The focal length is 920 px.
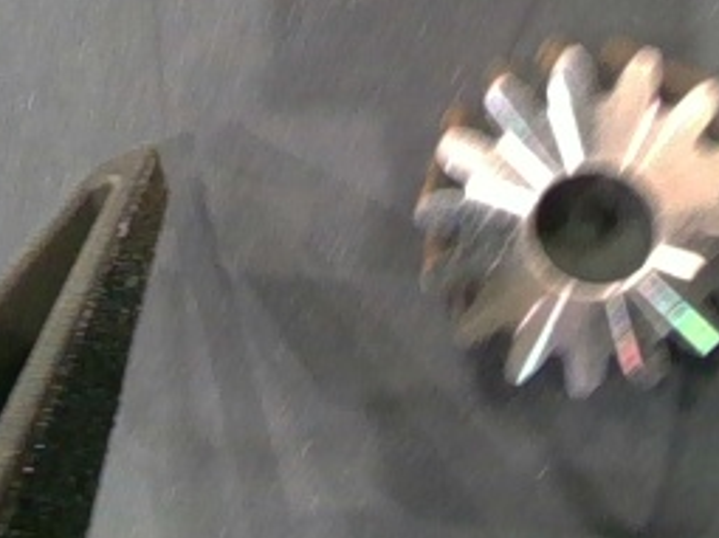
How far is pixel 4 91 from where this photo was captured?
0.450 ft

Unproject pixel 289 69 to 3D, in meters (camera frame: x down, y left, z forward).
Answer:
(-0.029, 0.010, 0.131)

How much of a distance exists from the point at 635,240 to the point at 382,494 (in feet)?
0.201

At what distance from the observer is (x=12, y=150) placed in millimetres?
140

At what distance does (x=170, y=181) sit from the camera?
5.45 inches

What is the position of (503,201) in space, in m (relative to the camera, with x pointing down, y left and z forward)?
(-0.009, -0.018, 0.115)

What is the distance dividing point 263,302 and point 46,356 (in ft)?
0.192

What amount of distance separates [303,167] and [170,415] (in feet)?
0.154

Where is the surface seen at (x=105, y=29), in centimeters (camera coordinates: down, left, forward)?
(-3.5, 3.7, 13.3)

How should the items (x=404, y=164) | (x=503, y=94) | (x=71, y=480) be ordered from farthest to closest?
(x=404, y=164) > (x=503, y=94) > (x=71, y=480)

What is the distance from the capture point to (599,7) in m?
0.124

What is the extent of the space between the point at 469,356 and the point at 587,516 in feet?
0.109

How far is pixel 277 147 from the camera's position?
13.5 centimetres

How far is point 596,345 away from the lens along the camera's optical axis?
0.389ft

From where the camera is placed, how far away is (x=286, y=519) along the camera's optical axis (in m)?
0.154

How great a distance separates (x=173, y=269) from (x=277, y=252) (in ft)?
0.055

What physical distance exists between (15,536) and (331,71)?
79 mm

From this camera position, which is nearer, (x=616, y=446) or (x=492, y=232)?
(x=492, y=232)

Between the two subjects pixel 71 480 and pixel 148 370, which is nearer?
pixel 71 480

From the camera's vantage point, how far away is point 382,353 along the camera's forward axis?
14.3 centimetres

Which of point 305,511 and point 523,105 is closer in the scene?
point 523,105

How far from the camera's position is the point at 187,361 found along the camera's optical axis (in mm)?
147

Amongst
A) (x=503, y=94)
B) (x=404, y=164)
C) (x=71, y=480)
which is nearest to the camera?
(x=71, y=480)
